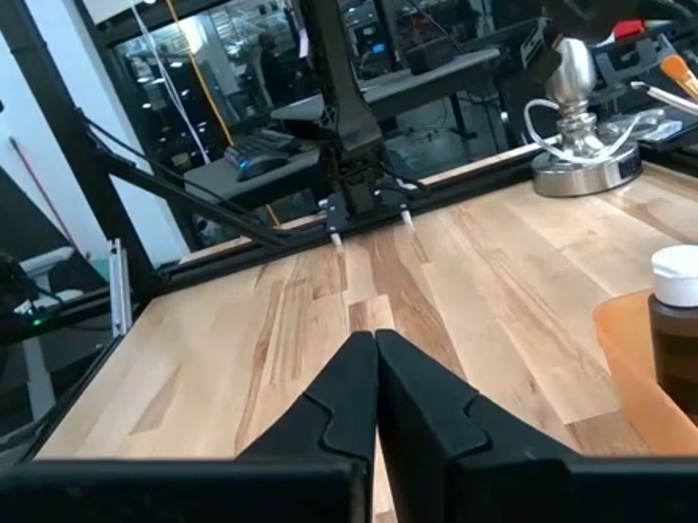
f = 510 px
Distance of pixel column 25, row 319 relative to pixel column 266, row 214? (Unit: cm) 49.1 centimeters
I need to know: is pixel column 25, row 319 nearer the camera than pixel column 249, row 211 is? Yep
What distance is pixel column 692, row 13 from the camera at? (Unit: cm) 41.4 centimeters
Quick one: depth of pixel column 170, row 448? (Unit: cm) 41.6 centimeters
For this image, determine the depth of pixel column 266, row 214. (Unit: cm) 109.3 centimeters
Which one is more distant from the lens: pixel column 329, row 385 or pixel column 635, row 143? Pixel column 635, row 143
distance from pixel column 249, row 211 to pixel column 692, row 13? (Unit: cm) 85.0 centimeters
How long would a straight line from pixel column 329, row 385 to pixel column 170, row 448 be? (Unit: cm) 39.2 centimeters
